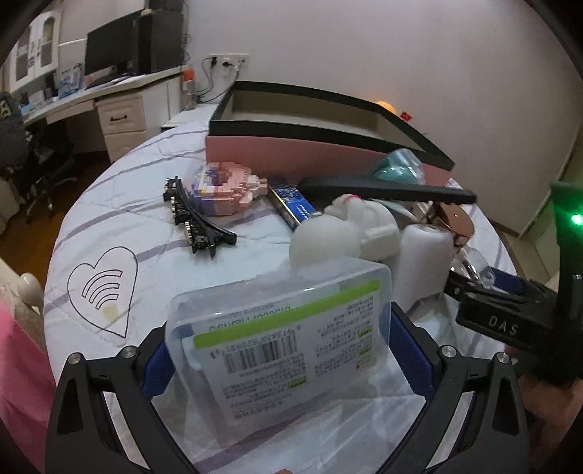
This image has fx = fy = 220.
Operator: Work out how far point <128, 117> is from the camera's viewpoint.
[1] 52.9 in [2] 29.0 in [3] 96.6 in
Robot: [2] 29.0 in
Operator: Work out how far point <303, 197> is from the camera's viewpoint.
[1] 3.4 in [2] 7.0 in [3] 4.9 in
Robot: [2] 7.0 in
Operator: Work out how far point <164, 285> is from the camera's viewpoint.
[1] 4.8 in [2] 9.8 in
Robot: [1] 4.8 in
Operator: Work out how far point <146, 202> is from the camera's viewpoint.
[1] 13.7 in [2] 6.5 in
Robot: [2] 6.5 in
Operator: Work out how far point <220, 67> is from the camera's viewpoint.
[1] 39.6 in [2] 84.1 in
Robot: [1] 39.6 in
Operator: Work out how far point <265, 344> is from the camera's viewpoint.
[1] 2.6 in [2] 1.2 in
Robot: [1] 2.6 in
